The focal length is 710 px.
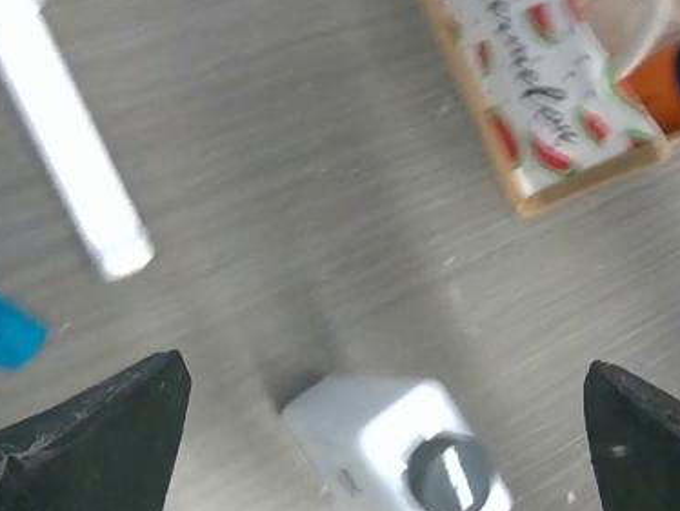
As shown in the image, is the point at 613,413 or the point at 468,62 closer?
the point at 613,413

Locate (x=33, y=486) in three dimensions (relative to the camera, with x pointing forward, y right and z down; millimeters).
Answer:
(88, -37, 28)

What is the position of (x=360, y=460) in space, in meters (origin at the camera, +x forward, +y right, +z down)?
(0.307, 0.009, 0.090)

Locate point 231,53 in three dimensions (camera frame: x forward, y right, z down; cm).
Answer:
(47.2, -6.9, -13.0)

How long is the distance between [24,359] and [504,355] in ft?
1.007

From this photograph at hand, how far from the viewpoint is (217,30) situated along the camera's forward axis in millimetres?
471

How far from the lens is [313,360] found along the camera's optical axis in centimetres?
45.9

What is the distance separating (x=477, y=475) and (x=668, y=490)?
0.644 ft

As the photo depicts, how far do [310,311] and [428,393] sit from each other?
0.545 ft

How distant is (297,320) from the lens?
0.459 m

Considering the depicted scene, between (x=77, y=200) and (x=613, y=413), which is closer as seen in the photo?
(x=613, y=413)

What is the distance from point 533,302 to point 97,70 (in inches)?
12.96

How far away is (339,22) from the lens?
497mm

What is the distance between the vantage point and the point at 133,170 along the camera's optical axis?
0.443 m

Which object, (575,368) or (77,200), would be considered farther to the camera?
(575,368)

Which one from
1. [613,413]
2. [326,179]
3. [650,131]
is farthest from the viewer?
[326,179]

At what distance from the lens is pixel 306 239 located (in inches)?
18.45

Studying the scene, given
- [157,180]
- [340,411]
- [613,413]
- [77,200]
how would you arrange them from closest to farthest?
[613,413], [340,411], [77,200], [157,180]

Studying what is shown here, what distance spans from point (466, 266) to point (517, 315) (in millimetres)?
53

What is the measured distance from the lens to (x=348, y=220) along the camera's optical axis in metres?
0.479

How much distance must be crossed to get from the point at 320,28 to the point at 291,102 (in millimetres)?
58

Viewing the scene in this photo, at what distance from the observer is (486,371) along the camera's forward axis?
493mm

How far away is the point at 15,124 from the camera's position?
42.8 cm
